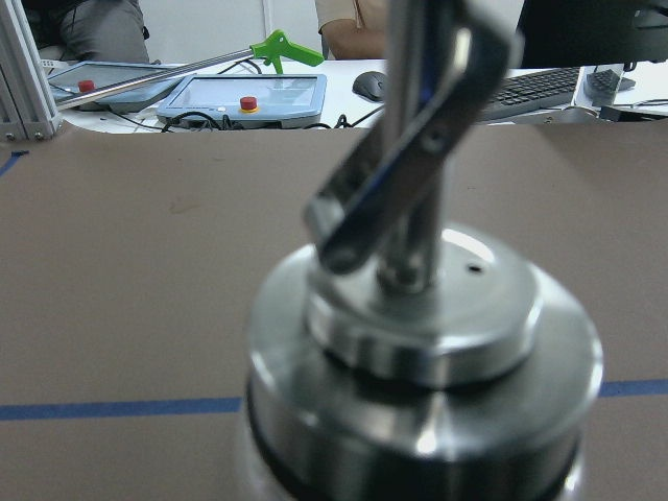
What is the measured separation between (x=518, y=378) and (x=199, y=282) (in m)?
0.276

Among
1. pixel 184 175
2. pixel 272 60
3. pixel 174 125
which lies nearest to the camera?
pixel 184 175

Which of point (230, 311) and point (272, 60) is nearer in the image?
point (230, 311)

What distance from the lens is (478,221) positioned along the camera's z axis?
0.431m

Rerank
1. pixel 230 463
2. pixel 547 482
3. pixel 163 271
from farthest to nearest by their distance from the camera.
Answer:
1. pixel 163 271
2. pixel 230 463
3. pixel 547 482

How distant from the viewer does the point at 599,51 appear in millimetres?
695

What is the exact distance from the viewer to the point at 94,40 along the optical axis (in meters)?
1.317

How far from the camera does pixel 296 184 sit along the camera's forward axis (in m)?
0.489

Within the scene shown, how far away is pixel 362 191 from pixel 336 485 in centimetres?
8.1

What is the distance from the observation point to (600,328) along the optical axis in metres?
0.324

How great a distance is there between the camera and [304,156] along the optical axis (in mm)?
543

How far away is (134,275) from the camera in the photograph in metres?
0.373

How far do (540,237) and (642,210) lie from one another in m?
0.118

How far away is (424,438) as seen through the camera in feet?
0.407

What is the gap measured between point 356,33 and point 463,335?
130.3 centimetres

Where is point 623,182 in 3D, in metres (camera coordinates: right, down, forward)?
(0.293, -0.068, 0.489)

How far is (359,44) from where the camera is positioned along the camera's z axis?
129.8 centimetres

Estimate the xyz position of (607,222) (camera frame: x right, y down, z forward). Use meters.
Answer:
(0.242, -0.023, 0.429)

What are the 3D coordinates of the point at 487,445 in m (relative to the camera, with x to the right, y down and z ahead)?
(0.039, 0.051, 0.124)

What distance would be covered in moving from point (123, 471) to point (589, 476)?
9.26 inches

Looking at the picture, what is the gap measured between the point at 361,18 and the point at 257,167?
0.923m

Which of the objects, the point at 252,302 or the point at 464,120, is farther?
the point at 252,302

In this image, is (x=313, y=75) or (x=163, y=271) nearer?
(x=163, y=271)
